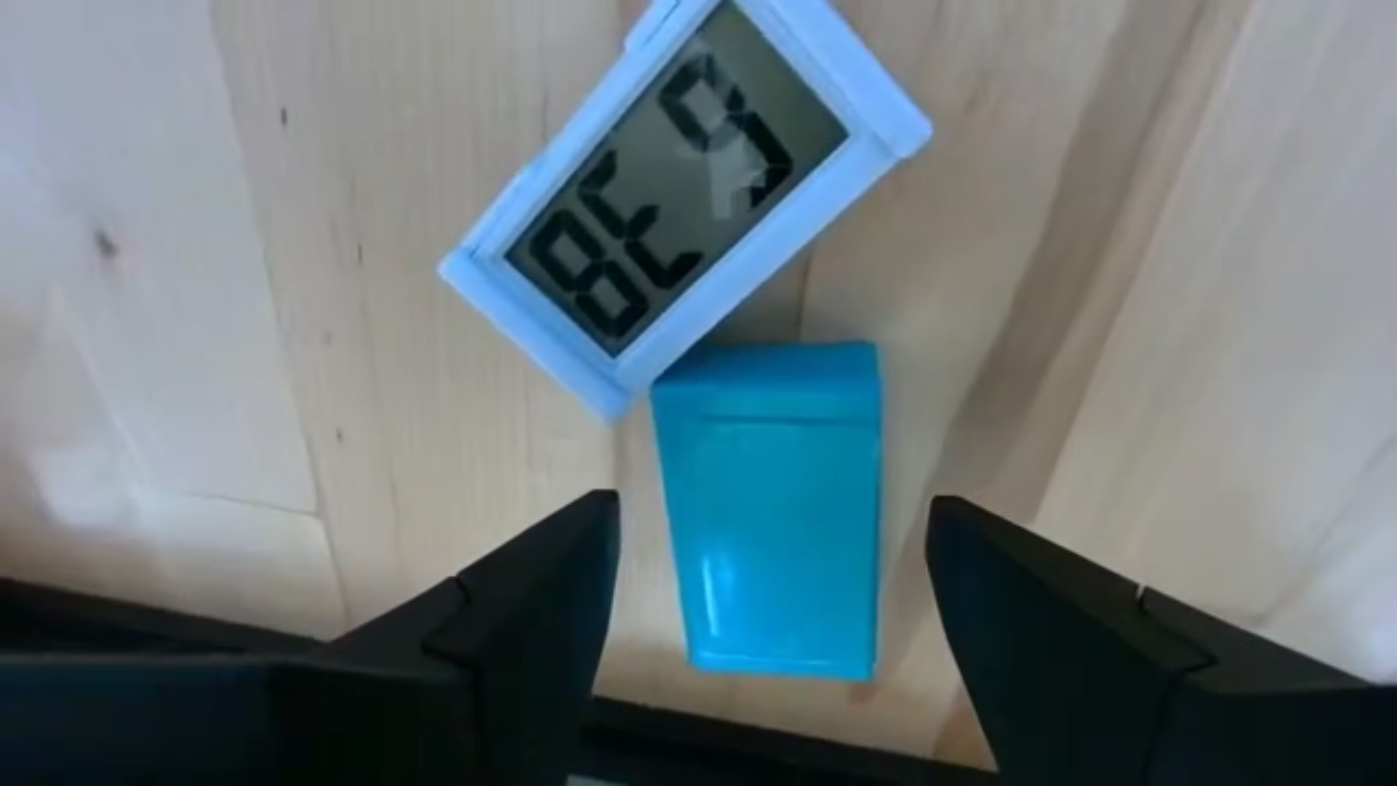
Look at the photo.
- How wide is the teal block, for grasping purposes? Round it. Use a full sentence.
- The width across the teal block works out to 3 cm.
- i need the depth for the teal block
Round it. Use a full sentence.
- From where the picture was taken, the teal block is about 11 cm away.
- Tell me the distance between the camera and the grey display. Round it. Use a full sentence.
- The grey display lies at roughly 9 cm from the camera.
